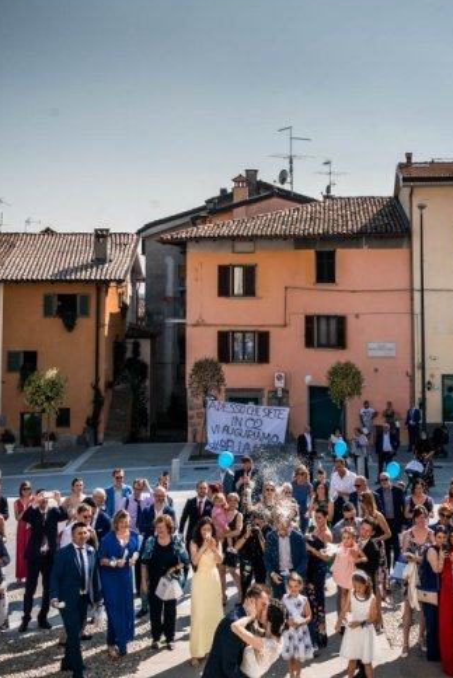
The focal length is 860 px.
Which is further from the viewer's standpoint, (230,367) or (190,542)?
(230,367)

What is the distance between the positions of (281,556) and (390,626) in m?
2.17

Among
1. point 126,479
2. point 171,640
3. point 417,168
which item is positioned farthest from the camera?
point 417,168

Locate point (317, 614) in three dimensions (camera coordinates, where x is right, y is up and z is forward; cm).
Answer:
(112, -332, 1099)

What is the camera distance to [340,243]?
3100 centimetres

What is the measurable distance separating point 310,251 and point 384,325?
380 centimetres

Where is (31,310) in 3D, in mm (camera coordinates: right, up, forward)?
(-7859, 1202, 35278)

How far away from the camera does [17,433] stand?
35.0 meters

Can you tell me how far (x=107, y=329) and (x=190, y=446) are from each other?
7.06 meters

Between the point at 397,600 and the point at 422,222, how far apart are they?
18955 millimetres

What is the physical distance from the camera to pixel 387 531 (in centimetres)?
1156

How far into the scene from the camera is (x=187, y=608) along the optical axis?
12873 millimetres

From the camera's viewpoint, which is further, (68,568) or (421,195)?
(421,195)

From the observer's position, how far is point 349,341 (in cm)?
3097

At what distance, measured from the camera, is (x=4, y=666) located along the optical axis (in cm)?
1058

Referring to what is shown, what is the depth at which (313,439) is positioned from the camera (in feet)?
101

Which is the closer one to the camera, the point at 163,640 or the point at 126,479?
the point at 163,640

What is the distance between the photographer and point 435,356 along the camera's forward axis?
98.3 feet

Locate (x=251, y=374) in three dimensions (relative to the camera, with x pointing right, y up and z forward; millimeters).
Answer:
(939, -1275, 32108)

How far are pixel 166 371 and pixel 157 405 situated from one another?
5.59 ft

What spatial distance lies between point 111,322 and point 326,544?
88.7ft

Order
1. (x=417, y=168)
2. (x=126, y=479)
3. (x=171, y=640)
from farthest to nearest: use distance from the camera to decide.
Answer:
(x=417, y=168)
(x=126, y=479)
(x=171, y=640)

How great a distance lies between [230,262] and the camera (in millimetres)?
31968
